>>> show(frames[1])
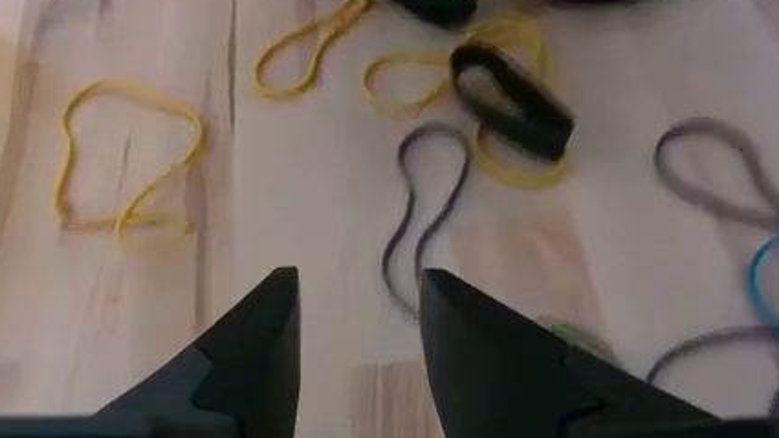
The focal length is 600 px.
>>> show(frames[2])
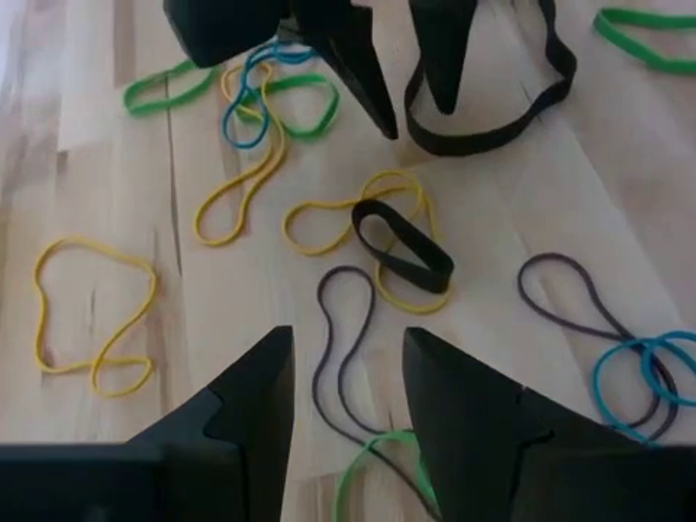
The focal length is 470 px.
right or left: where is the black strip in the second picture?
right
